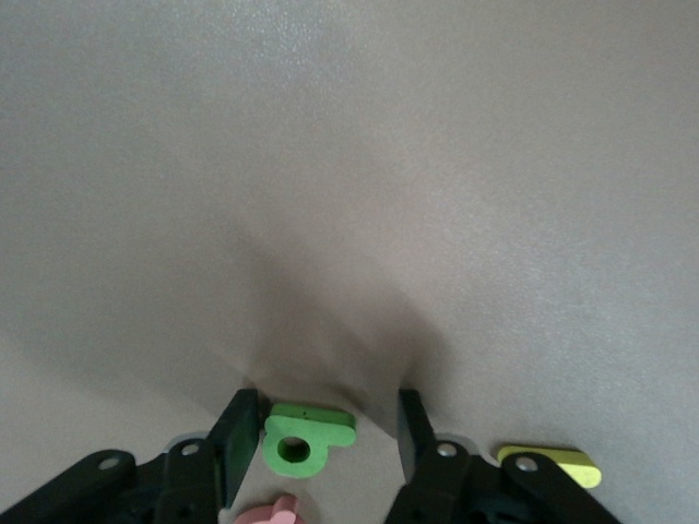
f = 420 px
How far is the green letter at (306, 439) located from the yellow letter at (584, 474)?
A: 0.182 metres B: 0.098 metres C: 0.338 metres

B

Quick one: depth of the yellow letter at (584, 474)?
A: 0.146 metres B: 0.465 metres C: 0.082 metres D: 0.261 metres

A

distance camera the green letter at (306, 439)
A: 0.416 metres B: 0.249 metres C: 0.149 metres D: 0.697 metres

C

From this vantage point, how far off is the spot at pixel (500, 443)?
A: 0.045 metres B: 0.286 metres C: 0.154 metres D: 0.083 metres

C

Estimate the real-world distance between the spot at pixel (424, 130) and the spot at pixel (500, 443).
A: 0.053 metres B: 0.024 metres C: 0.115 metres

C

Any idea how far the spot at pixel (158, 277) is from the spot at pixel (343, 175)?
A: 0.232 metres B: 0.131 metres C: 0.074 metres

C

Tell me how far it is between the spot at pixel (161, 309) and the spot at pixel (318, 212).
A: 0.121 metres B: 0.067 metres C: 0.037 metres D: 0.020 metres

B

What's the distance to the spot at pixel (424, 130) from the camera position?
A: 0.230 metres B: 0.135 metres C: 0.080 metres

B

